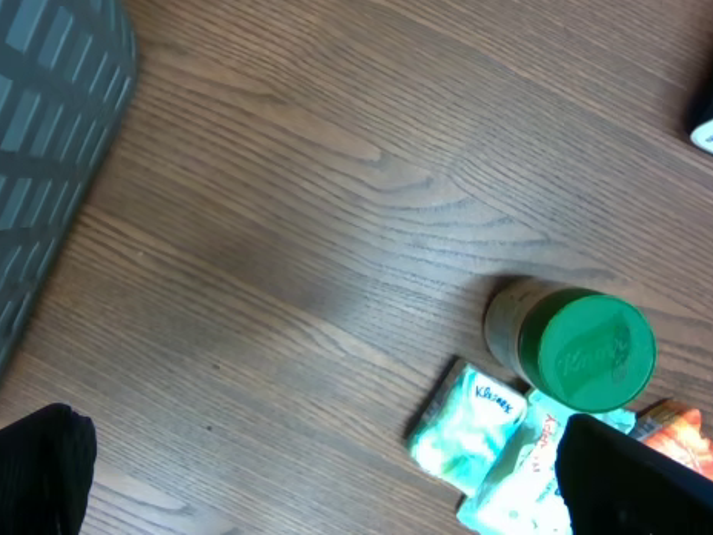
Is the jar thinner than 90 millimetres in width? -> yes
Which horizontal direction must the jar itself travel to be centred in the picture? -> left
